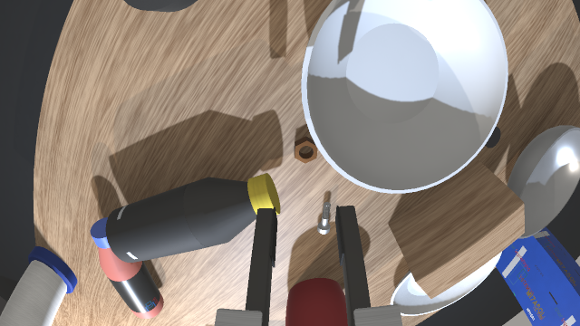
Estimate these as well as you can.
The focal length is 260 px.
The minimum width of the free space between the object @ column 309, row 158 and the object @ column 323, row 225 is 1.7 inches.
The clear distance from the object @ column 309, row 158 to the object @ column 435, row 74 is 0.7 inches.
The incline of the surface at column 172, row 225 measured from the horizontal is 31 deg.
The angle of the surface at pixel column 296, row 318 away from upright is 2 deg.
